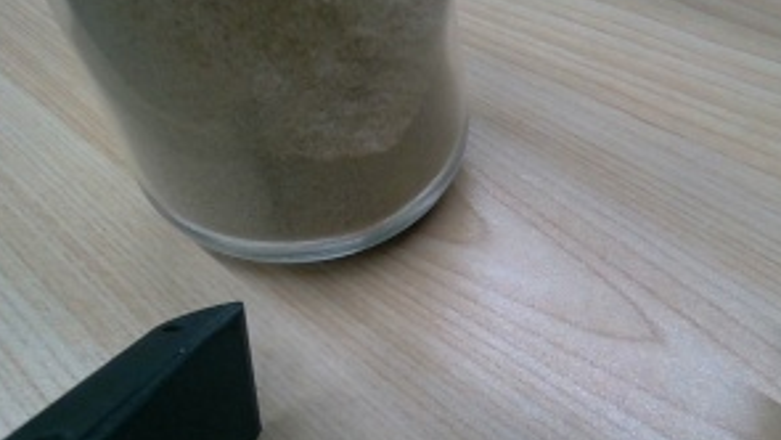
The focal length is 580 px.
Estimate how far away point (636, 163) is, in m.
0.178
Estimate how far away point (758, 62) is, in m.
0.210
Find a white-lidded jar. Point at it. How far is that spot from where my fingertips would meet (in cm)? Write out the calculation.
Where the fingertips would meet: at (523, 314), depth ~ 11.2 cm
White-lidded jar: at (287, 94), depth ~ 11.3 cm
Forward = object depth - fingertip depth = 11.3 - 11.2 = 0.1 cm
Right of the fingertips ~ -4.6 cm
Down from the fingertips ~ -4.3 cm
Distance = sqrt(forward**2 + right**2 + down**2) = sqrt(0.1**2 + (-4.6)**2 + (-4.3)**2) = 6.3 cm
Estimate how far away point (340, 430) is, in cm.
12.7
